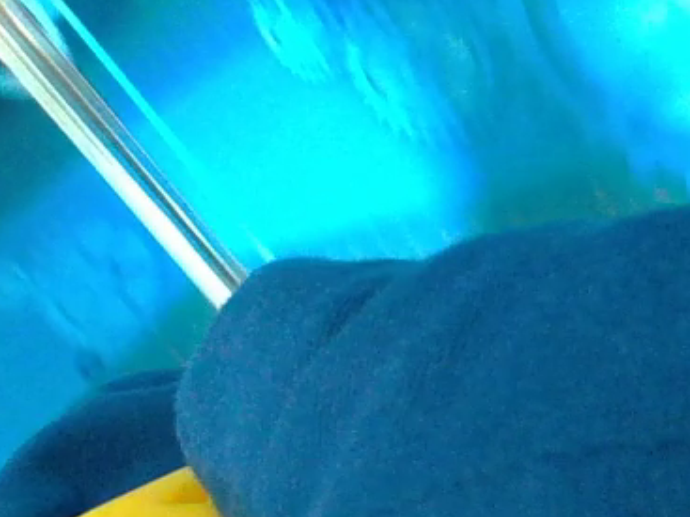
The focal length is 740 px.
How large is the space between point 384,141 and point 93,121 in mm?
356

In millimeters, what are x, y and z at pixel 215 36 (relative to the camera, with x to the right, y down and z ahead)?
(-109, -186, 605)

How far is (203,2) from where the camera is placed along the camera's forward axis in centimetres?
58.2

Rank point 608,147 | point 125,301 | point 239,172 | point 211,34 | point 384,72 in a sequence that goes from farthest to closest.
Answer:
point 125,301 → point 239,172 → point 211,34 → point 384,72 → point 608,147

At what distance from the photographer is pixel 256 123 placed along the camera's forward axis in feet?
2.157

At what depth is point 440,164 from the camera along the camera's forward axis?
0.566m

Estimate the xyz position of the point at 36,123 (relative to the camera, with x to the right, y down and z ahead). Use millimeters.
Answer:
(-326, -143, 755)

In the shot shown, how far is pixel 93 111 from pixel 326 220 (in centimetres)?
28.6

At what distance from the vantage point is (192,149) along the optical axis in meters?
0.744

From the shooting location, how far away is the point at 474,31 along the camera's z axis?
46.6 cm

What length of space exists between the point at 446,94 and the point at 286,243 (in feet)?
0.997

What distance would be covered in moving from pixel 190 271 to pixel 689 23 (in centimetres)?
59.7

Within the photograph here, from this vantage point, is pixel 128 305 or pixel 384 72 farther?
pixel 128 305

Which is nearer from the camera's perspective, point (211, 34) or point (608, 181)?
point (608, 181)

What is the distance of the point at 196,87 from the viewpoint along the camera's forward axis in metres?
0.666

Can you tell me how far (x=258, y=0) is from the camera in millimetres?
548

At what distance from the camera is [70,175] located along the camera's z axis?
774mm
